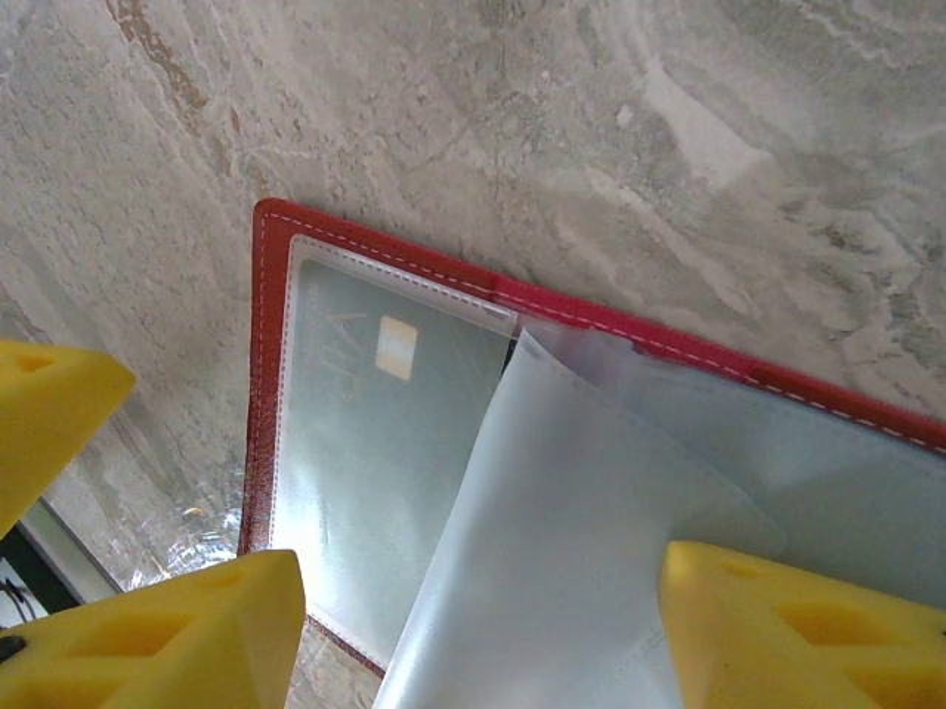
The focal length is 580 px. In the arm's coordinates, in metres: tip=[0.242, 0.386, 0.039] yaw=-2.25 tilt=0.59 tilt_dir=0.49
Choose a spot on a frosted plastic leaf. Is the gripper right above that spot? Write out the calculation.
Frosted plastic leaf: pixel (593, 532)
Spot straight below the gripper: (532, 523)
Offset right in the image ≈ 0.012 m
Offset up in the image ≈ 0.002 m
Image right, in the arm's axes = (cos(yaw), sin(yaw)) = (cos(-2.25), sin(-2.25)) = (-0.628, -0.778)
Image up, in the arm's axes = (-sin(yaw), cos(yaw)) = (0.778, -0.628)
Move = offset right · image right + offset up · image up = 0.012 · (-0.628, -0.778) + 0.002 · (0.778, -0.628) = (-0.006, -0.011) m
Goal = tip + move = (0.242, 0.386) + (-0.006, -0.011) = (0.236, 0.375) m
Distance to move = √((-0.006)² + (-0.011)²) = 0.013 m
Lined up (within 0.02 m)? 0.013 < 0.02, so yes
